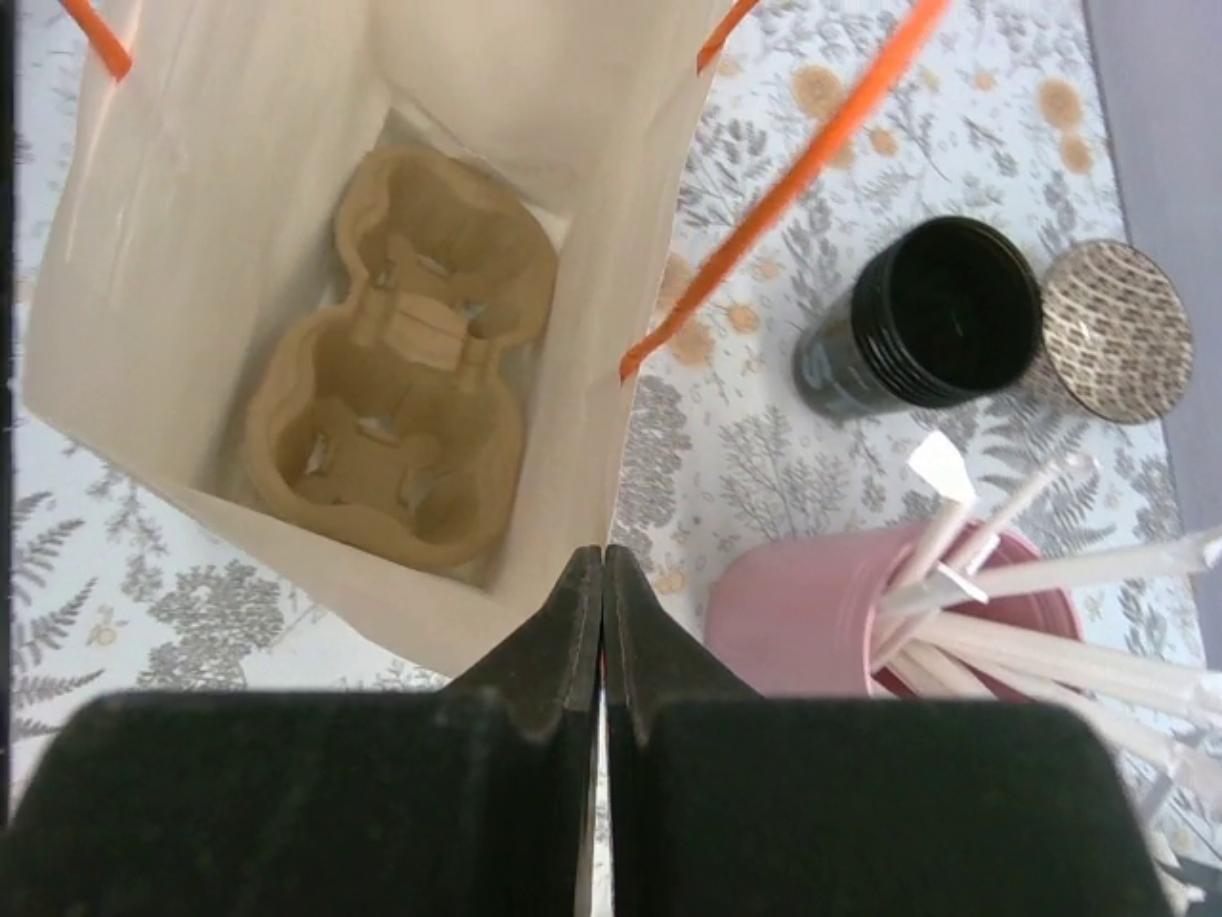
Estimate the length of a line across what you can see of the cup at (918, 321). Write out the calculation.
Physical size ≈ 13.1 cm
Opposite edges: (793, 365), (1035, 280)
Apparent size = √((1035 − 793)² + (365 − 280)²) = 256 px
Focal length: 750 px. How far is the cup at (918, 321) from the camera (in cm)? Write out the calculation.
Distance from the camera = focal length × physical size / apparent size = 750 × 13.1 / 256 = 38.4 cm
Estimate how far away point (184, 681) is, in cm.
35.7
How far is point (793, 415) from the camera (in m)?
0.458
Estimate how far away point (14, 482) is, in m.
0.352
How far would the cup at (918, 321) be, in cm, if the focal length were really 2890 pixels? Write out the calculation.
Distance from the camera = focal length × physical size / apparent size = 2890 × 13.1 / 256 = 147.9 cm
